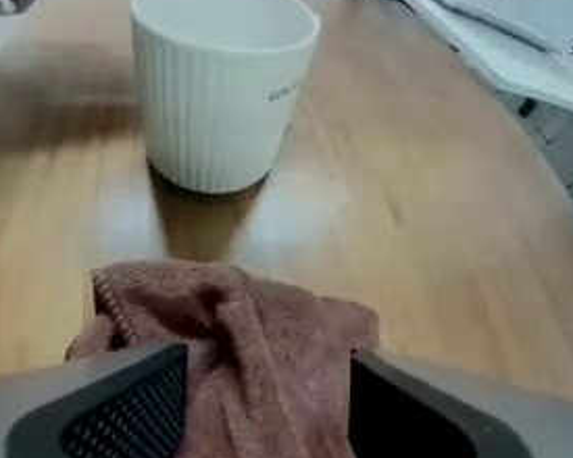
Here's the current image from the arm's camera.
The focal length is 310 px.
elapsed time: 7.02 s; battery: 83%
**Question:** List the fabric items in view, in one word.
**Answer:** Cloth

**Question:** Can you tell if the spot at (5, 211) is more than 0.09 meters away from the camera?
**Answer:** Yes

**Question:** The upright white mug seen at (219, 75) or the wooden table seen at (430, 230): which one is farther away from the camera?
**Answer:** The wooden table

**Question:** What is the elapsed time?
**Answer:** 7.02 s

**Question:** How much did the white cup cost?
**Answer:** I can't tell its price from the photo.

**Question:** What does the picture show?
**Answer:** A gripper holds a reddish-brown cloth over a wooden table, with a white ribbed cup standing ahead.

